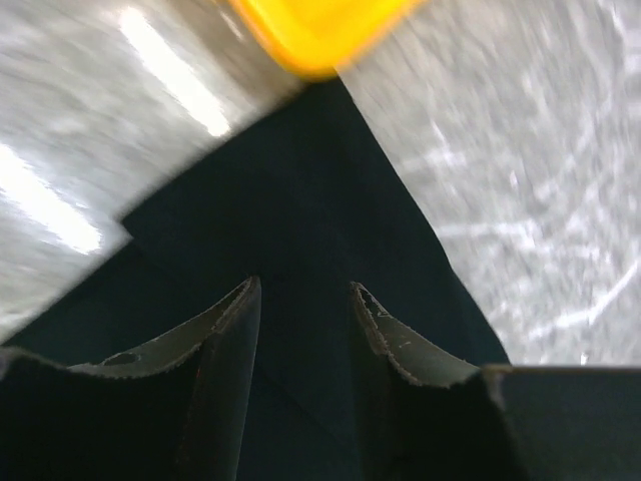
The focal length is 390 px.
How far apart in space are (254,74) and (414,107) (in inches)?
3.47

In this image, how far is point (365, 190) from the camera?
0.212m

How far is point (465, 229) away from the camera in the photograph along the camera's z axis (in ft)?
0.804

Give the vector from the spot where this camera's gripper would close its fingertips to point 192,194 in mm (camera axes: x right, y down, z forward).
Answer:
(-54, -41, 36)

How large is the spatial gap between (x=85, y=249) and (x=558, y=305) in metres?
0.310

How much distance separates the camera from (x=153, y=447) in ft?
0.201

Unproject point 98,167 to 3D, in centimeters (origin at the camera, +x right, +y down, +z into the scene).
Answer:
(-9.7, -3.3, 17.1)

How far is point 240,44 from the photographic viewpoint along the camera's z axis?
7.03 inches

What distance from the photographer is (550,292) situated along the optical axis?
0.932ft

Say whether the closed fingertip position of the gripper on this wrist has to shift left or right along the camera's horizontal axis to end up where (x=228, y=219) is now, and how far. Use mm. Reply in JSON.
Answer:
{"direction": "left", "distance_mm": 38}

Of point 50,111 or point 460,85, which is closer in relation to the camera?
point 50,111

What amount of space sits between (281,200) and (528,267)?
184mm

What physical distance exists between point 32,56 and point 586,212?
334 mm

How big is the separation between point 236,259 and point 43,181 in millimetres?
90

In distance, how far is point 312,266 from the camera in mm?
213

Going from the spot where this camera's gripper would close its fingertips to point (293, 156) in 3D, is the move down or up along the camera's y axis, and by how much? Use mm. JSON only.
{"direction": "up", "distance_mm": 61}

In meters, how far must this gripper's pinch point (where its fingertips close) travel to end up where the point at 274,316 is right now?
0.070

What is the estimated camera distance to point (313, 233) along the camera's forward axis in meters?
0.208

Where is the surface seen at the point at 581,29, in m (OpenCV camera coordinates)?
(0.163, -0.133, 0.241)

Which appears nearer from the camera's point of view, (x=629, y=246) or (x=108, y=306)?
(x=108, y=306)

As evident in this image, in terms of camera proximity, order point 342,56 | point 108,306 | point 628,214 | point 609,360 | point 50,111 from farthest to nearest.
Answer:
point 609,360, point 628,214, point 108,306, point 50,111, point 342,56

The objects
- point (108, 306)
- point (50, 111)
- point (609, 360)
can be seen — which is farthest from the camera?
point (609, 360)

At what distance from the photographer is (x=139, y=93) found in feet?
0.557

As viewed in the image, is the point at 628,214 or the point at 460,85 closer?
the point at 460,85

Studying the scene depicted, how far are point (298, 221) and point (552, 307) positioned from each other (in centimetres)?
21.1

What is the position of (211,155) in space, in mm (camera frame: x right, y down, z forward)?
(-50, -41, 184)

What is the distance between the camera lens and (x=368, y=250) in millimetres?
221
